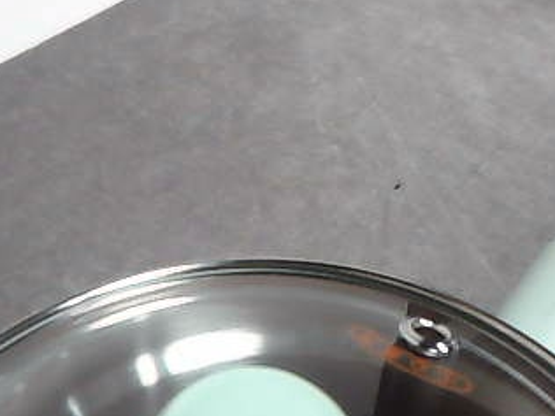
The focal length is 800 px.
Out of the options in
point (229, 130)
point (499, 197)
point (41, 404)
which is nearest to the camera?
point (41, 404)

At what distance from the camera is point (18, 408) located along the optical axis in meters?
0.17

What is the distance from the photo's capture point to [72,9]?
593 mm

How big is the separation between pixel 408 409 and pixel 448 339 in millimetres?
19

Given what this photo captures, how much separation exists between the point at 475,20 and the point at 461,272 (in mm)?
277

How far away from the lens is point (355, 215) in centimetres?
44.3

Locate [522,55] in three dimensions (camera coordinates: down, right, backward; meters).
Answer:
(-0.108, 0.173, -0.581)

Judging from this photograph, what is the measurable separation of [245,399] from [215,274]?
0.285 feet

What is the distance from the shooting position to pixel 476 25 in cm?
61.2

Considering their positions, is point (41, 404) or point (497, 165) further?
point (497, 165)

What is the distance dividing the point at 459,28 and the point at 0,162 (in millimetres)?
345

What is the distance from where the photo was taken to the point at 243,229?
431 mm

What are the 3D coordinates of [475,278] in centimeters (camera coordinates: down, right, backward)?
(3.6, 10.0, -40.8)

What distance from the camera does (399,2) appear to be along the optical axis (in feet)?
2.10

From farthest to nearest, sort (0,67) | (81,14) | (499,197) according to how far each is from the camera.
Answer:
(81,14), (0,67), (499,197)

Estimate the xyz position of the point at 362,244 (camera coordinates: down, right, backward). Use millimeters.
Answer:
(20, 45, -424)

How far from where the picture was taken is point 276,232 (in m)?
0.43

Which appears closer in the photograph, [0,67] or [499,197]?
[499,197]

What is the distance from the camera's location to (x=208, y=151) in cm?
48.3

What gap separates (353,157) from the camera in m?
0.48

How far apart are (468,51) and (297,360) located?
1.447 ft

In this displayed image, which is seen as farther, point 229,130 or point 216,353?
point 229,130

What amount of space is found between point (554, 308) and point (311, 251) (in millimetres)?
198
